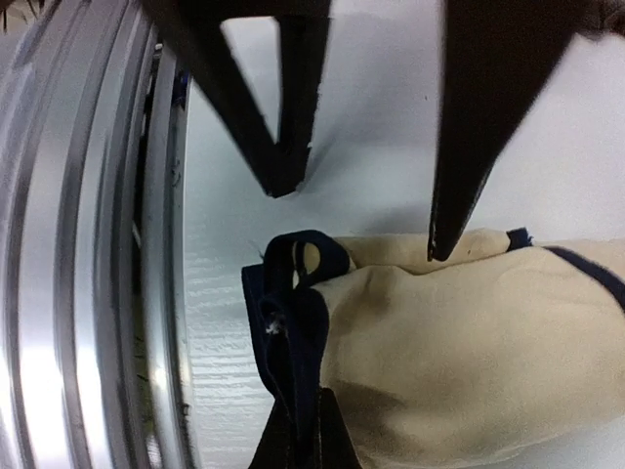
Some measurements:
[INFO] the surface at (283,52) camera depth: 10.4 centimetres
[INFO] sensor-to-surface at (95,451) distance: 8.3 centimetres
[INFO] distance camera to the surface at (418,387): 9.4 centimetres
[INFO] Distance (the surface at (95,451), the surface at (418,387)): 11.2 centimetres
